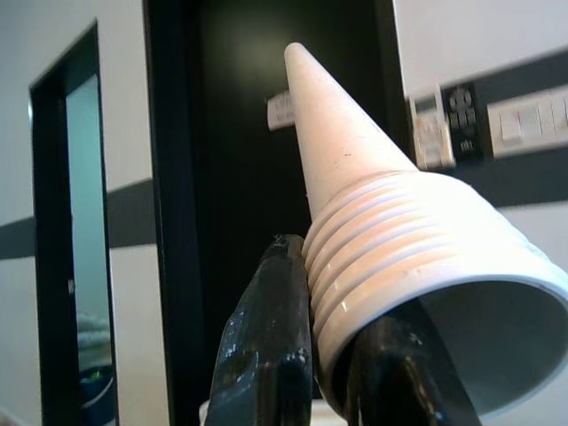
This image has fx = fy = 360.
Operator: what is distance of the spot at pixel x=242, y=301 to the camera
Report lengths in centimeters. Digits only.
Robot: 6.7
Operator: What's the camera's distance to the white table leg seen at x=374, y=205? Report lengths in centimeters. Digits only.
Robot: 6.9
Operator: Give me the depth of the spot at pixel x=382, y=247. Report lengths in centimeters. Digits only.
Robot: 6.2
